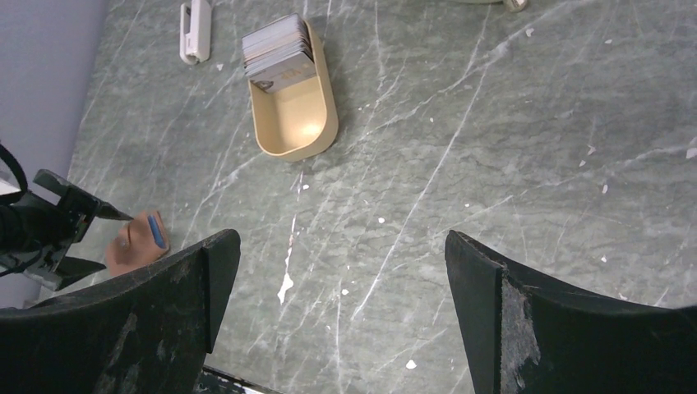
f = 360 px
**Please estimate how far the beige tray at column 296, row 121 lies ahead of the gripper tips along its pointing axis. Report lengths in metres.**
0.307 metres

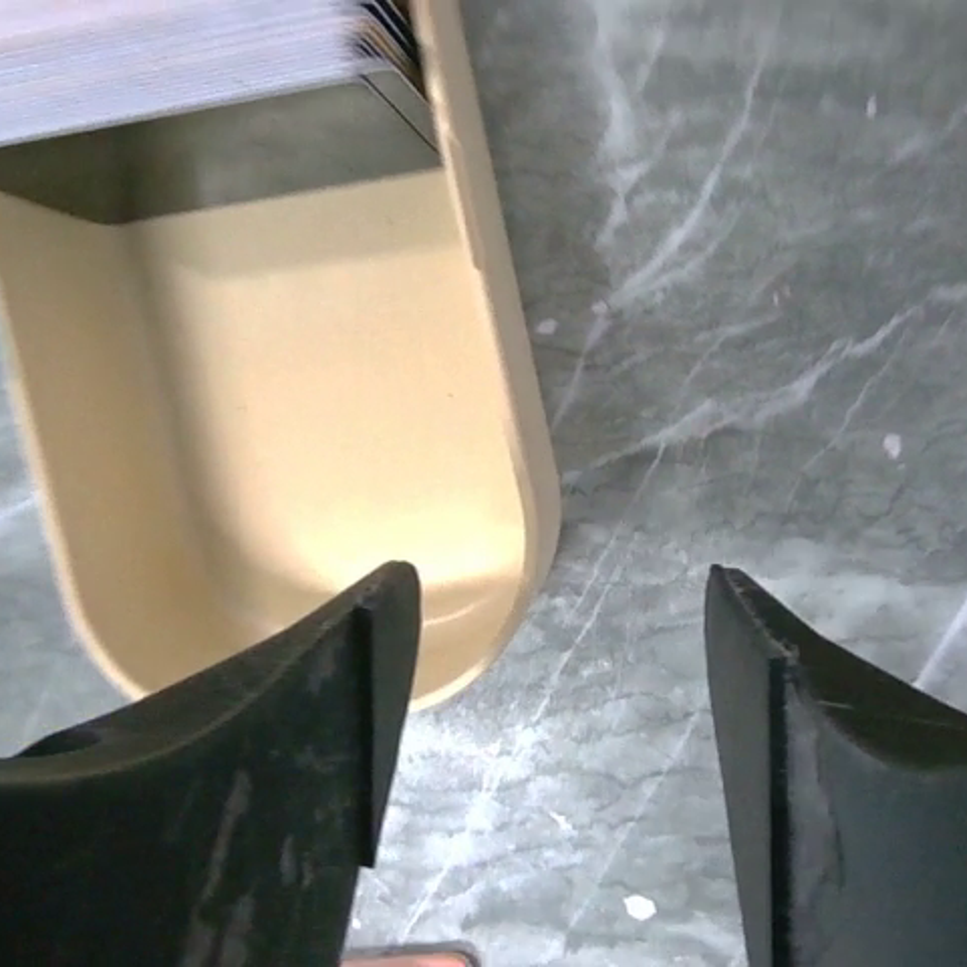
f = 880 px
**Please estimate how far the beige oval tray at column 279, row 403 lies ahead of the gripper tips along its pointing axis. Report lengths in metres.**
0.069 metres

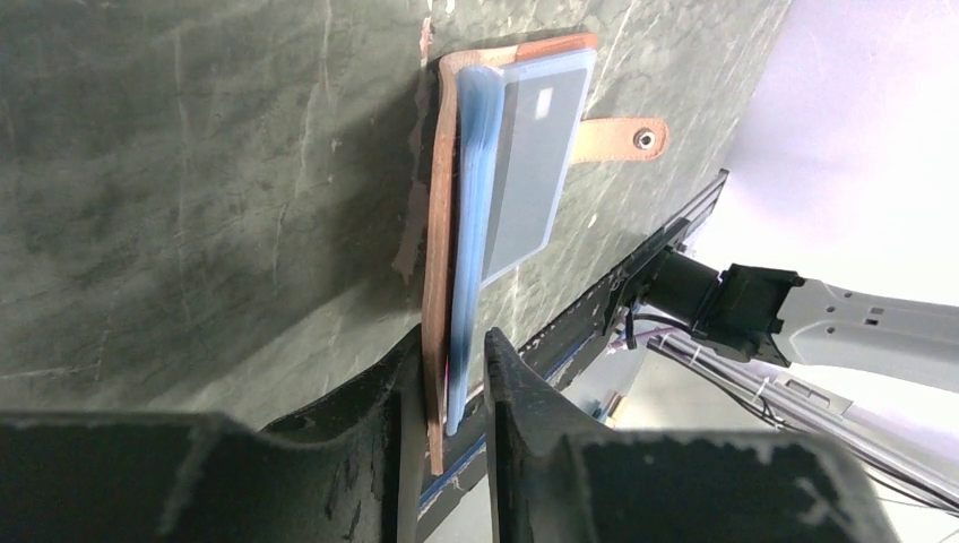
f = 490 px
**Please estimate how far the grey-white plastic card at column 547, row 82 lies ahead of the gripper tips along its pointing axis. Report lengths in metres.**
0.085 metres

